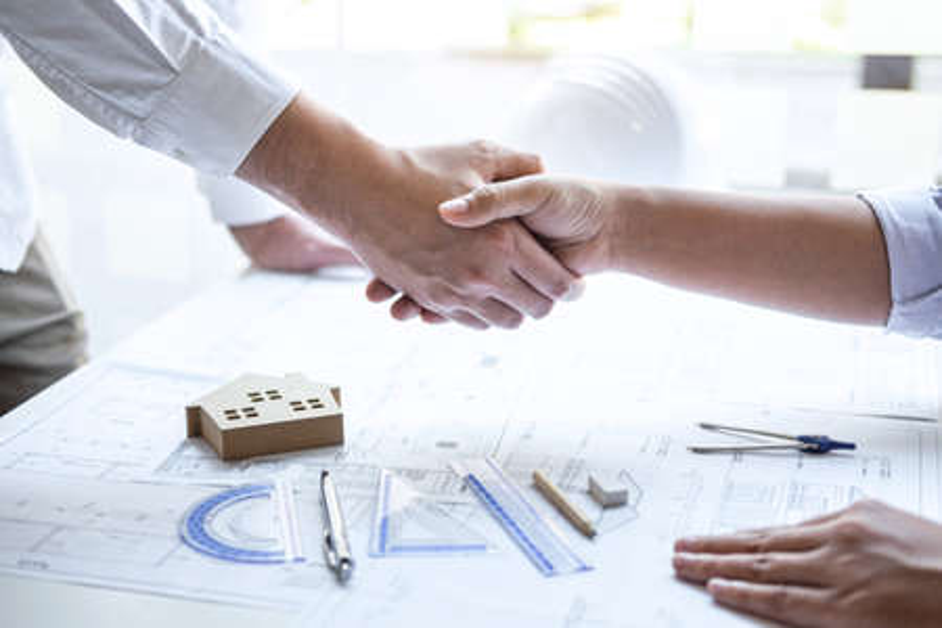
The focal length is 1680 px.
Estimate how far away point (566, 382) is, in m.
1.426
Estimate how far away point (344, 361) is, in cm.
147.6
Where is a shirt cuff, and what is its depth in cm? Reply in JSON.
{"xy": [216, 107], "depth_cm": 135.5}
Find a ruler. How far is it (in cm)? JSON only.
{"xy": [520, 518], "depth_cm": 116.8}
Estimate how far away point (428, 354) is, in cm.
149.4
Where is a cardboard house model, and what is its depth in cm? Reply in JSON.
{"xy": [266, 415], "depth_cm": 127.0}
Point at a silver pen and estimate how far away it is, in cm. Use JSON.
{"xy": [335, 530], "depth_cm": 113.9}
